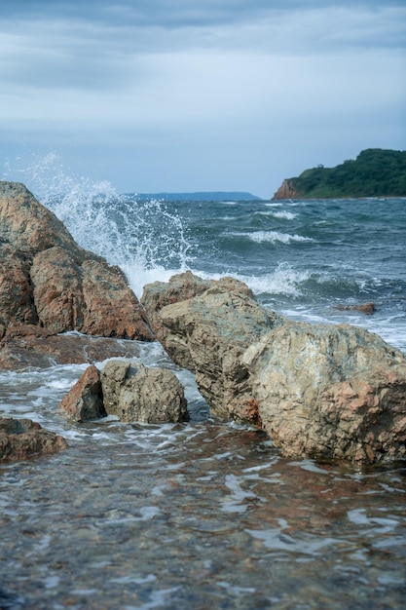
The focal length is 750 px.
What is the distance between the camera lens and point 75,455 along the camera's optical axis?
15.9 feet

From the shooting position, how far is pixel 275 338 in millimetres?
5219

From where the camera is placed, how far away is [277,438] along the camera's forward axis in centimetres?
500

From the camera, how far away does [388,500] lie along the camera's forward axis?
4164mm

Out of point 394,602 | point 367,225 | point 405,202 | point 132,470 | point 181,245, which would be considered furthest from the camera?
point 405,202

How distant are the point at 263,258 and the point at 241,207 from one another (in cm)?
2764

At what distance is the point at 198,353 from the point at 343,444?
157 cm

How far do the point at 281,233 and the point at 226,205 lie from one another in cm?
2512

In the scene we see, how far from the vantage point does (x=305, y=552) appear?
135 inches

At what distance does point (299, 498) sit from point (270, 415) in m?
0.95

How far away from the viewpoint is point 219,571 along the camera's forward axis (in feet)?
10.6

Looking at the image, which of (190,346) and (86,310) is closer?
(190,346)

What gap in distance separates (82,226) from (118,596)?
9937 mm

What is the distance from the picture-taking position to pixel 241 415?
5.72 meters

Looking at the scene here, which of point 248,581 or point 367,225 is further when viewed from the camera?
point 367,225

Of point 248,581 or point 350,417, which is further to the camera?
point 350,417

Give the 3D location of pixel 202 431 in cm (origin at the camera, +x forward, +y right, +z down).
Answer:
(557, -1, 93)

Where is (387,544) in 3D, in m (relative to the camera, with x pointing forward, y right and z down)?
(3.55, 0.87, 1.13)

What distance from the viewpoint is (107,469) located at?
4.61 m

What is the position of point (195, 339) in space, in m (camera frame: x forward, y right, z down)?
(5.99, -0.06, 0.27)

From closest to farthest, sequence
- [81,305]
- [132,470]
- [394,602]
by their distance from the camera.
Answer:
[394,602] → [132,470] → [81,305]

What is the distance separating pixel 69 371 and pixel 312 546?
13.5ft

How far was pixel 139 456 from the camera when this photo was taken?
4891mm
